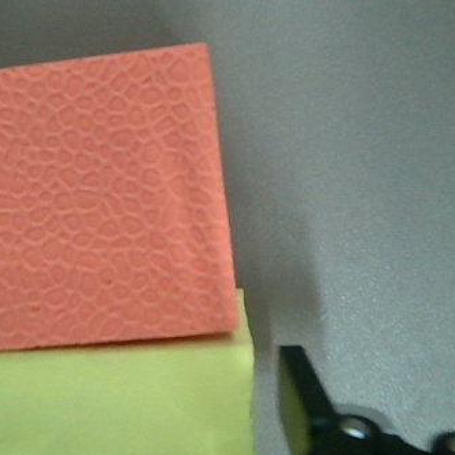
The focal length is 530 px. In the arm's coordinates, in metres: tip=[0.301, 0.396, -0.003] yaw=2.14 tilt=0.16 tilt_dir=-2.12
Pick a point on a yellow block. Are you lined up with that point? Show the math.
Yellow block: pixel (134, 417)
Where the gripper would land: (140, 359)
Error right in the picture ≈ 0.006 m
Error up in the picture ≈ 0.008 m (measured parallel to the ground, though from here the point appears below the landing spot)
Picture right, in the arm's axes = (cos(yaw), sin(yaw)) = (cos(2.14), sin(2.14)) = (-0.539, 0.842)
Picture up, in the arm's axes = (-sin(yaw), cos(yaw)) = (-0.842, -0.539)
Move = error right × picture right + error up × picture up = 0.006 × (-0.539, 0.842) + 0.008 × (-0.842, -0.539) = (-0.010, 0.001) m
New position = tip + move = (0.301, 0.396) + (-0.010, 0.001) = (0.291, 0.397) m
Length of the move = √((-0.010)² + 0.001²) = 0.010 m
Lined up (within 0.02 m)? 0.010 < 0.02, so yes
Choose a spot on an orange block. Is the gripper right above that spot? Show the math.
Orange block: pixel (88, 233)
Where the gripper would land: (140, 359)
Error right in the picture ≈ -0.003 m
Error up in the picture ≈ 0.045 m
Picture right, in the arm's axes = (cos(yaw), sin(yaw)) = (cos(2.14), sin(2.14)) = (-0.539, 0.842)
Picture up, in the arm's axes = (-sin(yaw), cos(yaw)) = (-0.842, -0.539)
Move = error right × picture right + error up × picture up = -0.003 × (-0.539, 0.842) + 0.045 × (-0.842, -0.539) = (-0.036, -0.027) m
New position = tip + move = (0.301, 0.396) + (-0.036, -0.027) = (0.265, 0.369) m
Length of the move = √((-0.036)² + (-0.027)²) = 0.045 m
Lined up (within 0.02 m)? 0.045 ≥ 0.02, so no
